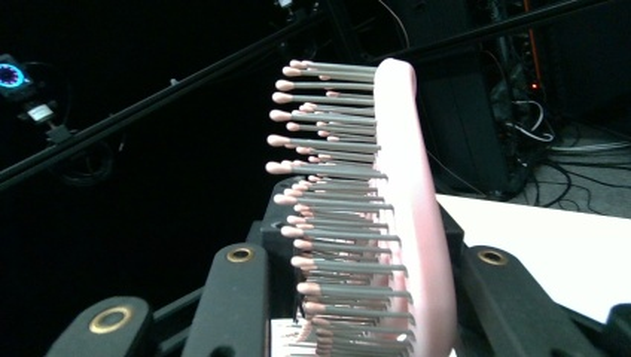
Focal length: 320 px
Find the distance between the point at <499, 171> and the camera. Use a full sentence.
The range from the camera to the point at <499, 171> is 130.6 cm.
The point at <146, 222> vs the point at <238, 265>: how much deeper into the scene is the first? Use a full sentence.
Subtracting the depth of the point at <238, 265> from that of the point at <146, 222> gives 90.2 cm.
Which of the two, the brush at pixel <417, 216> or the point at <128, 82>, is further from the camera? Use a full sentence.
Checking the brush at pixel <417, 216> against the point at <128, 82>, the farther from the camera turns out to be the point at <128, 82>.
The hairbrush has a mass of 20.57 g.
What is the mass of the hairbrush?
20.57 g
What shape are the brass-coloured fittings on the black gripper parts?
They are round rings with a hole in the middle.
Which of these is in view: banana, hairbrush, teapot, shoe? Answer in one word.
Hairbrush
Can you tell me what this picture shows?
A close-up of a pink hairbrush with grey, round-tipped bristles held by a black gripper, with dark equipment, cables and a white surface behind it.
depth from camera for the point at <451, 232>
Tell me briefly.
The depth of the point at <451, 232> is 7.3 cm.
